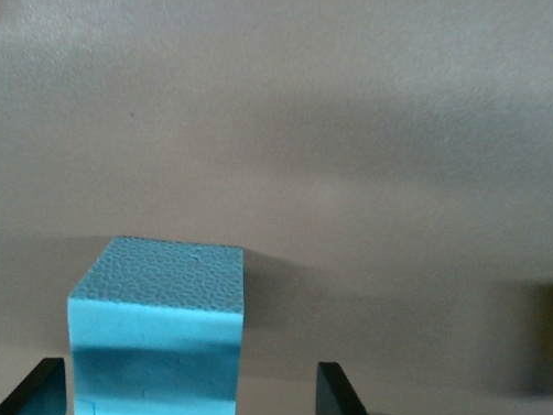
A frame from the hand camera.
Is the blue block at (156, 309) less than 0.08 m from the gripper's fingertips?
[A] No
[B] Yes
B
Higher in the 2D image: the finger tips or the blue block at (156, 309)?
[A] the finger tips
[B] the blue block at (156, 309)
B
